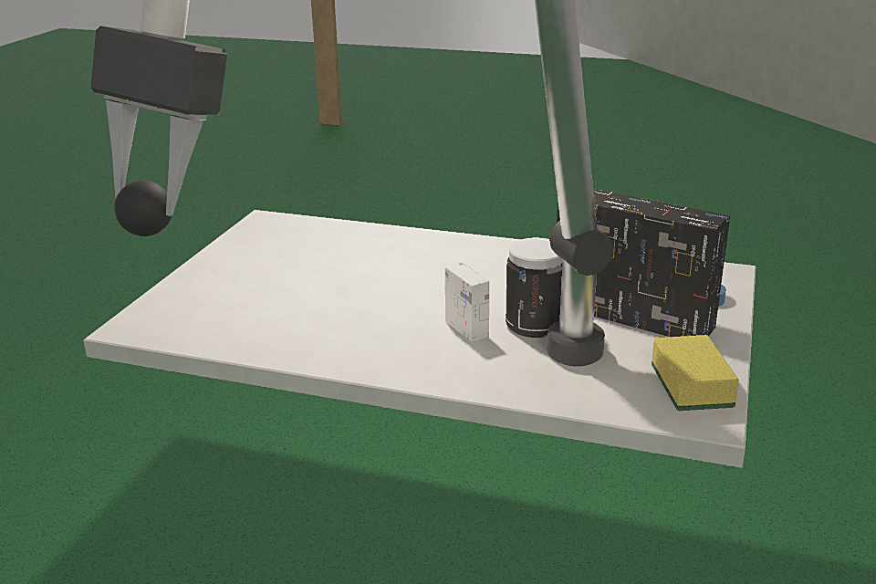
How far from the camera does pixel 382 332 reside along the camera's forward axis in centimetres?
131.5

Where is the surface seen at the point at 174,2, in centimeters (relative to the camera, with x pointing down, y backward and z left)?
(-27.4, -89.9, 24.9)

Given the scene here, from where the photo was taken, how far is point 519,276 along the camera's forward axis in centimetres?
125.7

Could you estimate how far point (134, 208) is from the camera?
937 mm

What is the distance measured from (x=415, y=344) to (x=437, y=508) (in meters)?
0.79

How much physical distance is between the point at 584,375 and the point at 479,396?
0.14 m

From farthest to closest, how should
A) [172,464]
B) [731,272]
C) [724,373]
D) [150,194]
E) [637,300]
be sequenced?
[172,464] > [731,272] > [637,300] > [724,373] > [150,194]

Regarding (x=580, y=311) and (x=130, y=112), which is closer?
(x=130, y=112)

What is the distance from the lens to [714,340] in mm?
1281

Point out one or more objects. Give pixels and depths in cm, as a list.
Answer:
- ball [141,208]: 93.8 cm
- box [467,301]: 126.8 cm

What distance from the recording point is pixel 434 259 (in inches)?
60.18

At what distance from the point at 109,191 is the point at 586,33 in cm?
330.0

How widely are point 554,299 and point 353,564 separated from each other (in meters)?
0.82

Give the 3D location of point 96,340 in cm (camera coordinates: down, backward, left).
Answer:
(6.7, -130.8, 47.0)

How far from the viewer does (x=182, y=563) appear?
1.84 m

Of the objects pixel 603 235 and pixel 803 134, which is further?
pixel 803 134

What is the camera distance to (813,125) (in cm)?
431.8

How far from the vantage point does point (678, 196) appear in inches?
139.70
